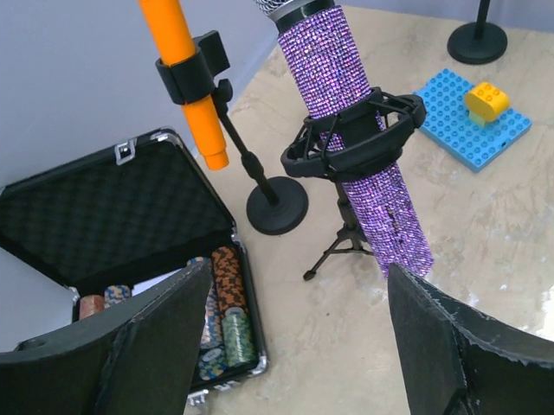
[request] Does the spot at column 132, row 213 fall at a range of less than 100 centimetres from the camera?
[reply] yes
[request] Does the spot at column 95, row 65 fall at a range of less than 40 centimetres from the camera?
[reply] no
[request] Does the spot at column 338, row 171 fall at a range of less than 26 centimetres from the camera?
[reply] yes
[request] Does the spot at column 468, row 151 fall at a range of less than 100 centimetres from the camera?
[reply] yes
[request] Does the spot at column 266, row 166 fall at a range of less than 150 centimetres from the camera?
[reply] yes
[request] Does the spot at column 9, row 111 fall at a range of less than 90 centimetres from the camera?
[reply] yes
